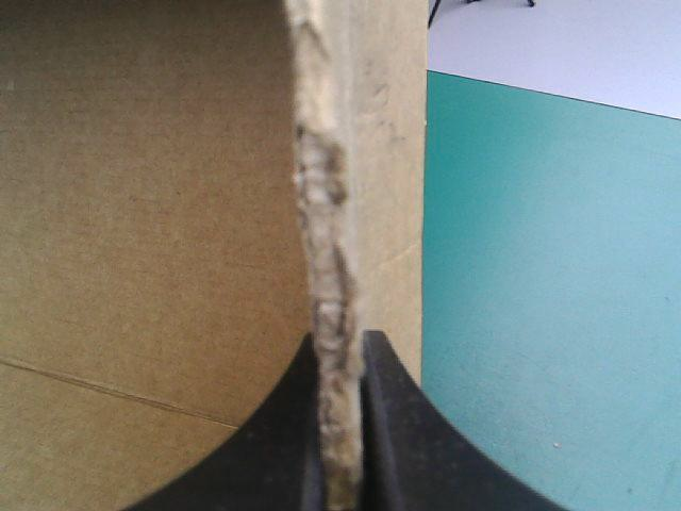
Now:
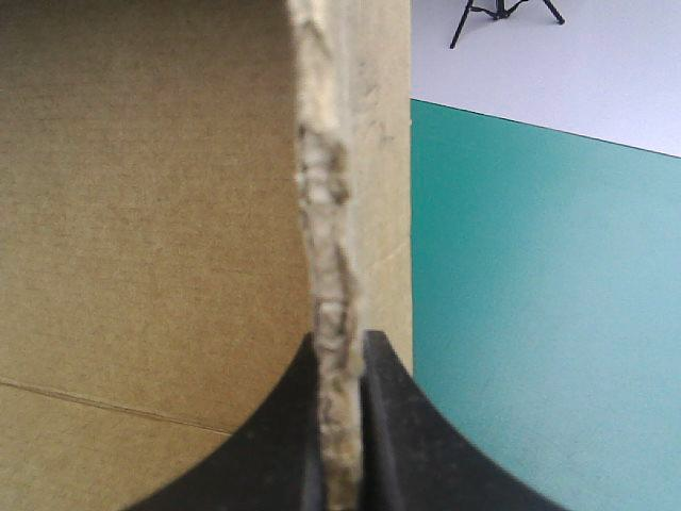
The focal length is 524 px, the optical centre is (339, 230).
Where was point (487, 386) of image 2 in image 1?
[469, 315]
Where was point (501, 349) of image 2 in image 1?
[481, 283]
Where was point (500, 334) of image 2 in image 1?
[479, 271]
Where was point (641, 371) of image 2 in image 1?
[603, 295]
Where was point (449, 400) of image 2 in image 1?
[435, 329]
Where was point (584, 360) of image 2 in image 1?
[554, 288]
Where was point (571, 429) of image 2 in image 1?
[544, 347]
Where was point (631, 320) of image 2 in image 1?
[594, 253]
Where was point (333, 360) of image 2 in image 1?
moved
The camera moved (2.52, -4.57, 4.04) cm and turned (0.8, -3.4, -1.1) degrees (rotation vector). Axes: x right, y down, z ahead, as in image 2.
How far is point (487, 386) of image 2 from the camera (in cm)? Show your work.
Match in image 1: (469, 315)
Lens distortion: small
Without the rotation = (469, 315) rotated by (-0.8, 3.4, 1.1) degrees = (501, 327)
Shift in y = 327 − 386 = -59 px
Pixels from centre = 327 − 230 = 97 px
Depth = (focal length × move down − pixels from centre × move ahead) ÷ shift = (524 × (-4.57) − 97 × 4.04) ÷ (-59) = (-2394.68 − 391.88) ÷ (-59) = -2786.56 ÷ (-59) = 47.2 cm
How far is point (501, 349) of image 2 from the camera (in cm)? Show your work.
Match in image 1: (481, 283)
Lens distortion: small
Without the rotation = (481, 283) rotated by (-0.8, 3.4, 1.1) degrees = (514, 295)
Shift in y = 295 − 349 = -54 px
Pixels from centre = 295 − 230 = 65 px
Depth = (focal length × move down − pixels from centre × move ahead) ÷ shift = (524 × (-4.57) − 65 × 4.04) ÷ (-54) = (-2394.68 − 262.6) ÷ (-54) = -2657.28 ÷ (-54) = 49.2 cm
